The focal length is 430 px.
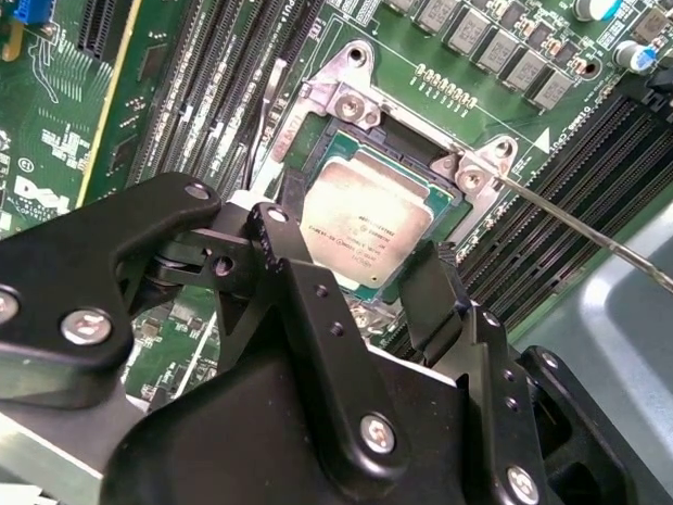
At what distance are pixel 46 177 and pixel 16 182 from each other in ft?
0.039

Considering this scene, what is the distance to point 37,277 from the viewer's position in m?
0.062

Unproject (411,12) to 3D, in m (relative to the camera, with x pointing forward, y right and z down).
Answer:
(0.118, 0.021, -0.066)

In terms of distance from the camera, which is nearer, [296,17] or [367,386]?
[367,386]

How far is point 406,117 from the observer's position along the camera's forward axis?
132 mm

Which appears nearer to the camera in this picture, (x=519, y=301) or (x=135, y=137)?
(x=135, y=137)

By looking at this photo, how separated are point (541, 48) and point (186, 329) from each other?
0.169 meters

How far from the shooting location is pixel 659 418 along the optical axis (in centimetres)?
12.6

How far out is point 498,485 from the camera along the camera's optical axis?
0.066 meters

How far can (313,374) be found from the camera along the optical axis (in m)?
0.069

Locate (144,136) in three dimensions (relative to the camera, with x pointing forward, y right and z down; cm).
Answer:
(13.7, -6.2, -3.7)

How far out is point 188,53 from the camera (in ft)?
0.410

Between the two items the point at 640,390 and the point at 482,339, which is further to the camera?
the point at 640,390

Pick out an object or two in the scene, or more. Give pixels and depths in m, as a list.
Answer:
- thin silvery locking lever (573,223): 0.107 m

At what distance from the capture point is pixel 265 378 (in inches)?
2.74

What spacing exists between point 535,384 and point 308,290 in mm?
66

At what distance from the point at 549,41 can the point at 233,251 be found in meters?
0.107

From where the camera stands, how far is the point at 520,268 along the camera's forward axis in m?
0.163
